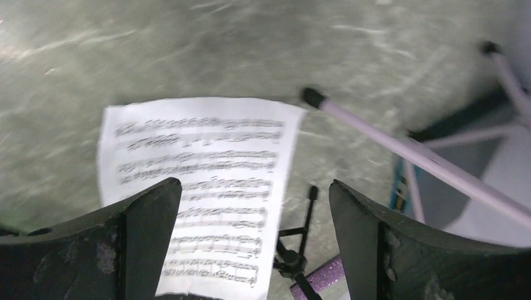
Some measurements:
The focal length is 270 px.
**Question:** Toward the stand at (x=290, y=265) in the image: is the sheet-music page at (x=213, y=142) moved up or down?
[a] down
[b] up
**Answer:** [a] down

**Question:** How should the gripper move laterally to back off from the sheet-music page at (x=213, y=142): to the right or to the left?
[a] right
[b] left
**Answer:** [a] right

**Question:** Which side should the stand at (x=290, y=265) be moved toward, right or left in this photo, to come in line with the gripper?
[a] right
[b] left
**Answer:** [b] left

